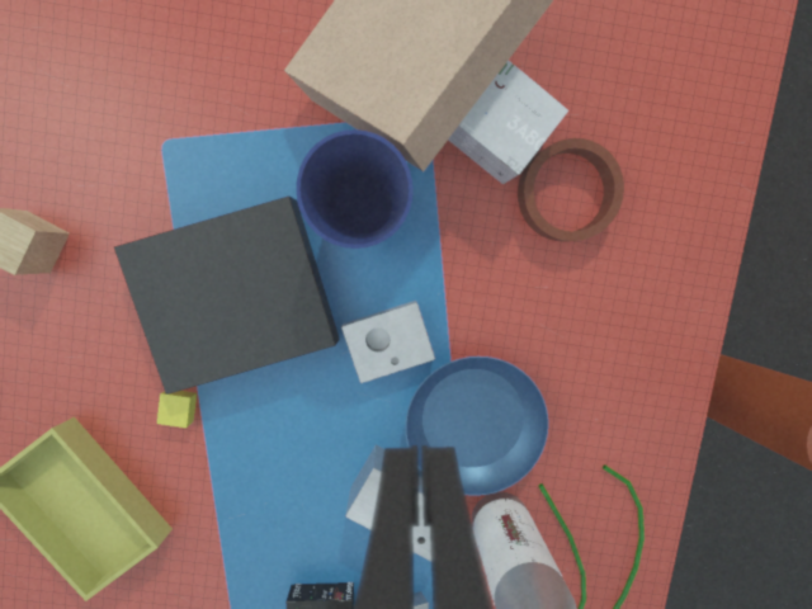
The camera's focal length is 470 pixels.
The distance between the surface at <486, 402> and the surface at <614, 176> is 248 mm.
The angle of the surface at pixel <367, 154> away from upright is 7°.
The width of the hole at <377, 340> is 24 mm.
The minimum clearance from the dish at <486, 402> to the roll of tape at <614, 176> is 125 mm.
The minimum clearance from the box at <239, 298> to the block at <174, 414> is 7 mm.
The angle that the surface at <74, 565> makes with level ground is 90°.
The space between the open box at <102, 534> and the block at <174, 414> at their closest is 71 mm.
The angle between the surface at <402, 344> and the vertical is 90°.
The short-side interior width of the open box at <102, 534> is 82 mm.
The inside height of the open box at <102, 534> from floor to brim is 27 mm.
